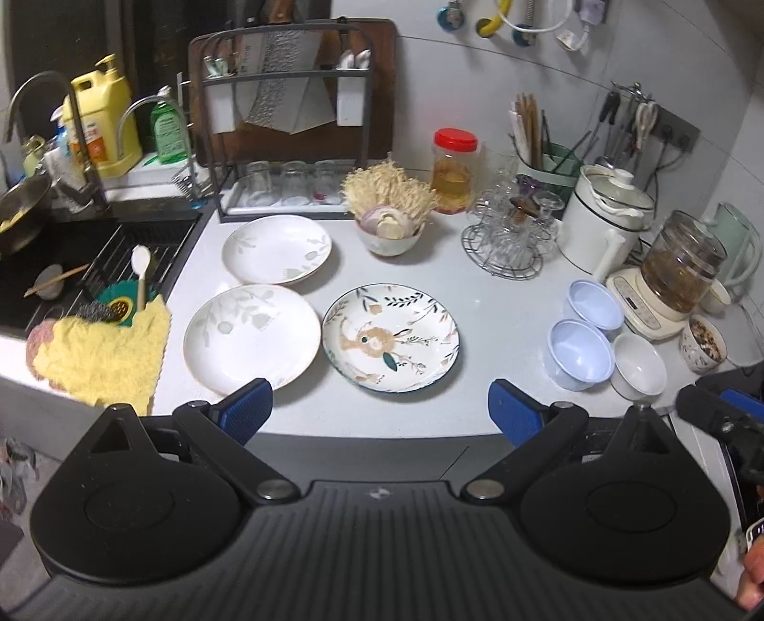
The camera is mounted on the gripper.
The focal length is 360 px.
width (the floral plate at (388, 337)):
7.1 inches
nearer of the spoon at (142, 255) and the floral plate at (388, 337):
the floral plate
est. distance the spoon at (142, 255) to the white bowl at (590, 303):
35.3 inches
